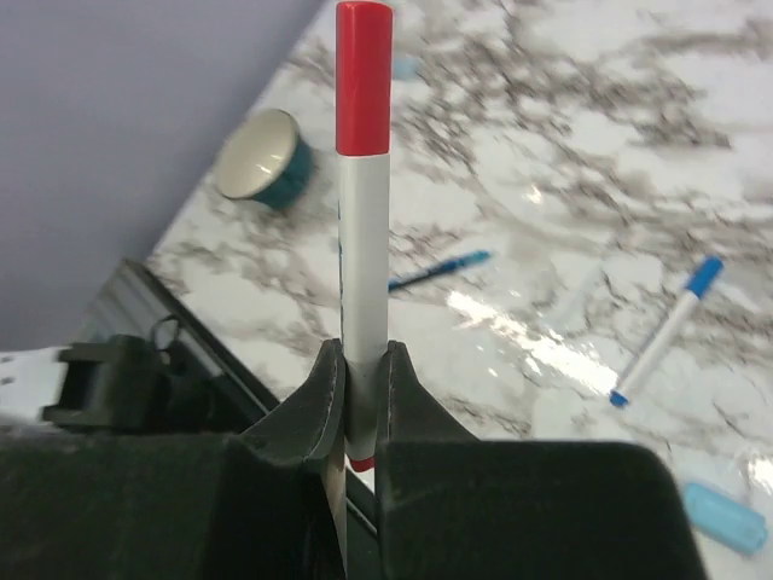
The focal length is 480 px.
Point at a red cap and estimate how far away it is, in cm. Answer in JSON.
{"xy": [364, 23], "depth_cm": 9.8}
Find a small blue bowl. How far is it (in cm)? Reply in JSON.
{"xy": [263, 163], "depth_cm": 54.7}
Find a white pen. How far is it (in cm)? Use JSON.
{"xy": [645, 361], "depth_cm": 32.2}
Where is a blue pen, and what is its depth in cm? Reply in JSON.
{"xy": [447, 266], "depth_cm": 42.6}
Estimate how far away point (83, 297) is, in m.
0.654
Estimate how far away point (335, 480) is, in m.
0.083
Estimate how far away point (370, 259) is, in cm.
11.7
